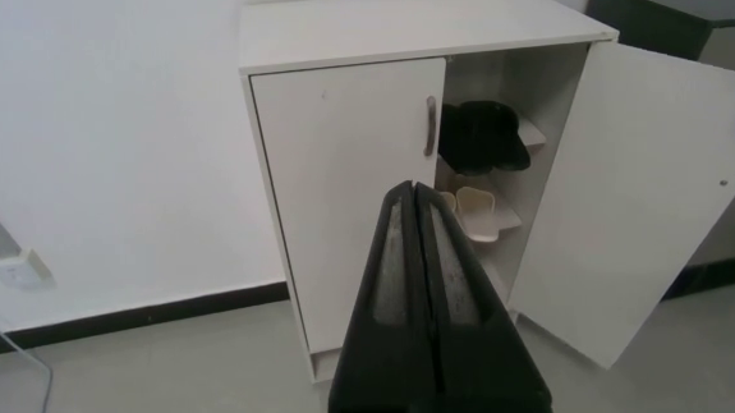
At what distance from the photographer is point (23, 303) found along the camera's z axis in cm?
113.3

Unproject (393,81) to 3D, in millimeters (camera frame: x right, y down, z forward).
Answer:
(37, -180, 605)

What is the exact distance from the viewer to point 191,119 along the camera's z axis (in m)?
0.910

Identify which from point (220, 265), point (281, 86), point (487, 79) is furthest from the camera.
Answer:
point (220, 265)

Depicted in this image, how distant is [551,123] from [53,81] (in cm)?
97.2

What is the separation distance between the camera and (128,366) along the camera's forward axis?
1182 mm

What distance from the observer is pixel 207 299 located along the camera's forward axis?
1257 millimetres

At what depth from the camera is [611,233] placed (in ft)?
2.718

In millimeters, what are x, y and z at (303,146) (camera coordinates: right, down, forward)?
(-97, -91, 637)

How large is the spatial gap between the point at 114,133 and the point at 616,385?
140.7 centimetres

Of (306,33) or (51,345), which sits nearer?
(306,33)

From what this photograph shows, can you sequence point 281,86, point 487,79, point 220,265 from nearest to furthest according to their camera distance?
point 281,86 < point 487,79 < point 220,265

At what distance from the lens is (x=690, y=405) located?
1075 mm

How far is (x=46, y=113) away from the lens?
0.844 metres

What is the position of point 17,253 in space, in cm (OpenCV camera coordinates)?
(-84.4, 11.4, 102.2)

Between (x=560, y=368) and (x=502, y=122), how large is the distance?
0.758 meters

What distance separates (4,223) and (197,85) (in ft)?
1.872

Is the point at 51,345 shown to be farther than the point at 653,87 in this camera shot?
Yes

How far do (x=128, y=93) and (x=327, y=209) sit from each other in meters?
0.490

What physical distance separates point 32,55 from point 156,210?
39.5 centimetres

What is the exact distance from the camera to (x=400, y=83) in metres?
0.611

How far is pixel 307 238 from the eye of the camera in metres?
0.758

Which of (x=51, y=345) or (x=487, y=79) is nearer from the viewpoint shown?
(x=487, y=79)
